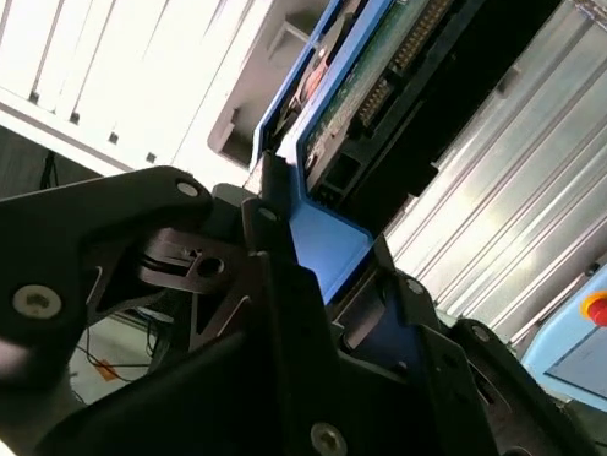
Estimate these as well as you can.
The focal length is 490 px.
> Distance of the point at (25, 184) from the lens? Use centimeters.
130.3 cm.
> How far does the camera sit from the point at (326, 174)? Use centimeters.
13.4 cm.
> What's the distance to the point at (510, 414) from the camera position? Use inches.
4.2 in.
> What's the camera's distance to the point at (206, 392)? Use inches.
2.7 in.
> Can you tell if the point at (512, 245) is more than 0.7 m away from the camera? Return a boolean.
False
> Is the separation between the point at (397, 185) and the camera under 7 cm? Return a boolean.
False
